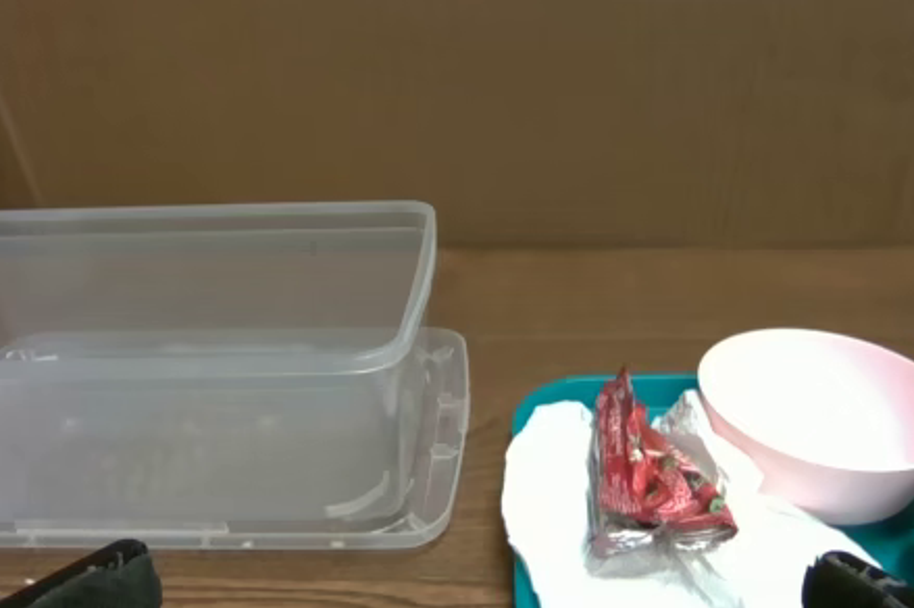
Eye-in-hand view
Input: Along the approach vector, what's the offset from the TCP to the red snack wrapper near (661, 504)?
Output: 16.5cm.
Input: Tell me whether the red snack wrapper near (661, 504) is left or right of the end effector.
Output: Right.
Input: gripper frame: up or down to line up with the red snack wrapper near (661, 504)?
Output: Down.
